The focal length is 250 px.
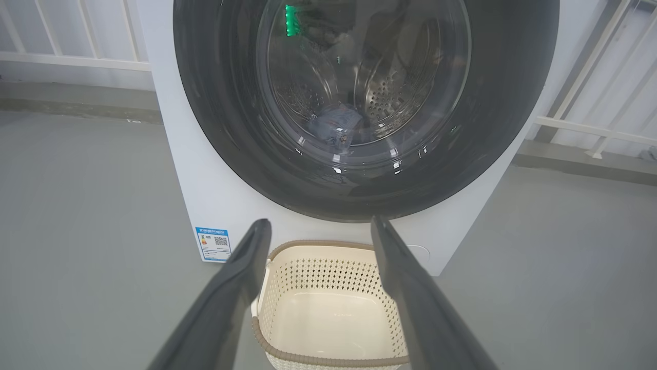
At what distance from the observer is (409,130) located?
15.65 inches

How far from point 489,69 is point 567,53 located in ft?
0.41

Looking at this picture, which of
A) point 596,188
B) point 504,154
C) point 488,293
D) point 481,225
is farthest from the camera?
point 596,188

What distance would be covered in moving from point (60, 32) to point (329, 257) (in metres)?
1.29

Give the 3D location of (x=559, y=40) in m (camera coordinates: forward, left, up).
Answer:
(0.318, -0.309, 0.188)

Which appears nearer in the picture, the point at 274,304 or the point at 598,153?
the point at 274,304

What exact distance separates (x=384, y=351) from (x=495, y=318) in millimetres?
267

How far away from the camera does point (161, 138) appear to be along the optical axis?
900mm

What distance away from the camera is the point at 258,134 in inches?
14.55

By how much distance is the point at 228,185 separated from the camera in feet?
1.43

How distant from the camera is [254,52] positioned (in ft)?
1.09

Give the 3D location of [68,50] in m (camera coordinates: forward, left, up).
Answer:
(0.910, 1.012, 0.510)

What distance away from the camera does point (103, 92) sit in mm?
999

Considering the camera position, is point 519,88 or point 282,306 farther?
point 282,306

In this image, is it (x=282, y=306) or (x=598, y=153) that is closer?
(x=282, y=306)

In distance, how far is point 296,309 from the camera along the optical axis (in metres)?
0.52

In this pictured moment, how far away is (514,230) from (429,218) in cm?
51.5

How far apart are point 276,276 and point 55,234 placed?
56.9cm

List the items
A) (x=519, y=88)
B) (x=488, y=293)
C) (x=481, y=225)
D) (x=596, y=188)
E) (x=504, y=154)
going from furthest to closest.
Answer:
(x=596, y=188)
(x=481, y=225)
(x=488, y=293)
(x=504, y=154)
(x=519, y=88)

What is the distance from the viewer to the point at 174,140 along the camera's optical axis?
0.39 metres

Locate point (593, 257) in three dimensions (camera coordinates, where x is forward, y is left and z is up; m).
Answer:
(0.726, -0.807, -0.234)

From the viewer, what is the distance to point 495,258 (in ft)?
2.25

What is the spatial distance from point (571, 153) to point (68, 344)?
1983mm
